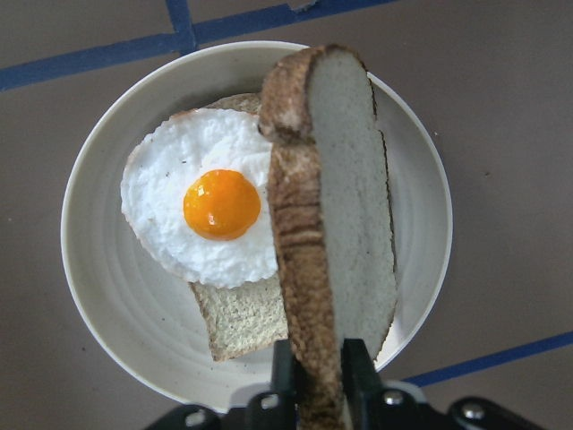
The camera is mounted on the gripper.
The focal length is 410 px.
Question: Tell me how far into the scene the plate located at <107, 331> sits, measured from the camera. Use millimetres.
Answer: 214 millimetres

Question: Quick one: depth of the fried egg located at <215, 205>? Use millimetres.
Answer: 194 millimetres

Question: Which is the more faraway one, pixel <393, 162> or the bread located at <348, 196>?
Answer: pixel <393, 162>

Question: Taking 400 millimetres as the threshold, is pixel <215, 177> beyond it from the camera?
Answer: no

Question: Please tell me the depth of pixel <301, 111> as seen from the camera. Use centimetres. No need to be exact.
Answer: 13 centimetres

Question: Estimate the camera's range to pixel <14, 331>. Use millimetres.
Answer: 232 millimetres

